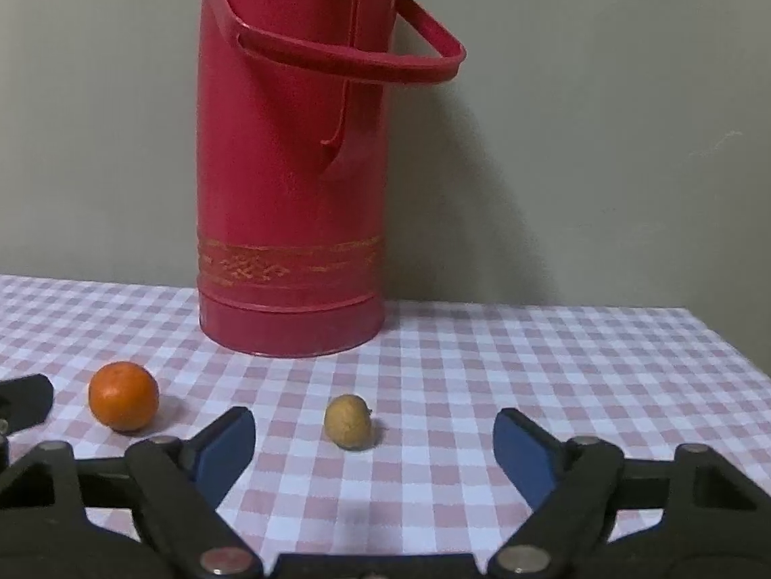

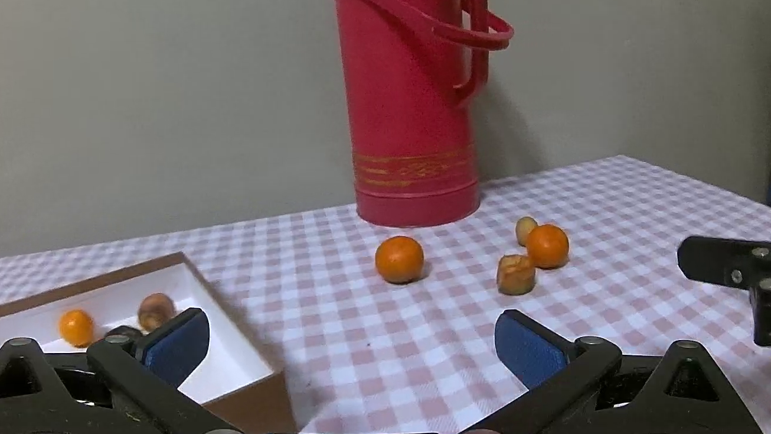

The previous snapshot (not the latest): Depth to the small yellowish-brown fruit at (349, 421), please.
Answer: Approximately 24.9 cm
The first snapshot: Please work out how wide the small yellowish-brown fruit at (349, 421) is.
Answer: Approximately 2.4 cm
